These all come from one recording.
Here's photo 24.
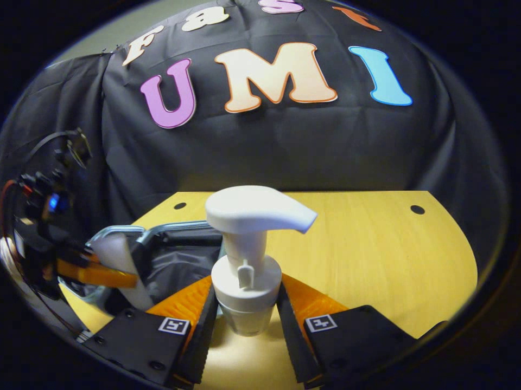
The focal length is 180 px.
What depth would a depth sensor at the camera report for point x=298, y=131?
20.2 inches

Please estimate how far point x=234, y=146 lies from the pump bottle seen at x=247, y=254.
22.0 inches

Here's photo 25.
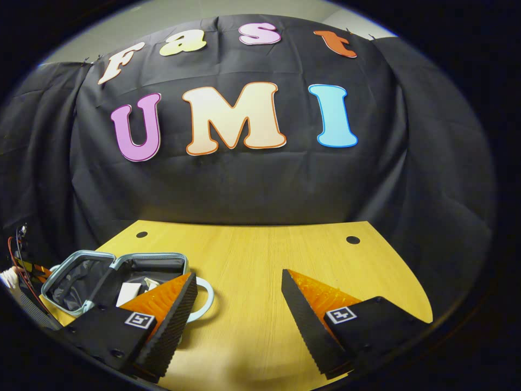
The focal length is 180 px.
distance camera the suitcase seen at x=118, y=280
11.6 inches

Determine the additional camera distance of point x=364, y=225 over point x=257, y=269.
7.8 inches

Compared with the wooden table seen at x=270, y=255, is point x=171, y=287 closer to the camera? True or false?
true

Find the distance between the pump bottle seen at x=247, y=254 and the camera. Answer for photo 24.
3.1 inches

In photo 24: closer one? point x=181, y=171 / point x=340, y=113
point x=340, y=113

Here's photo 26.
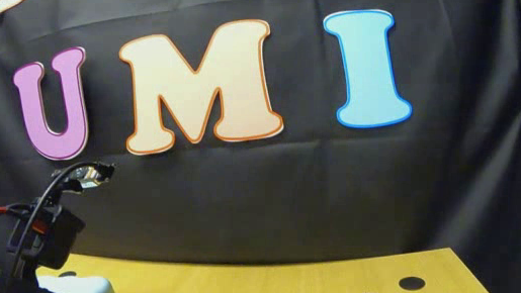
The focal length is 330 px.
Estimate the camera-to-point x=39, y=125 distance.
29.7 inches

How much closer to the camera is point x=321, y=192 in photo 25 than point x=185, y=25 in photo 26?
4.2 inches

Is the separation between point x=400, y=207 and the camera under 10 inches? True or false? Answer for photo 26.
false

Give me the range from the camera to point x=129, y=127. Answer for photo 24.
24.5 inches

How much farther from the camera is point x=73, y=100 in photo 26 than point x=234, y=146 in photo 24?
5.8 inches

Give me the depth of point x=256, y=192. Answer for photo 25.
25.9 inches

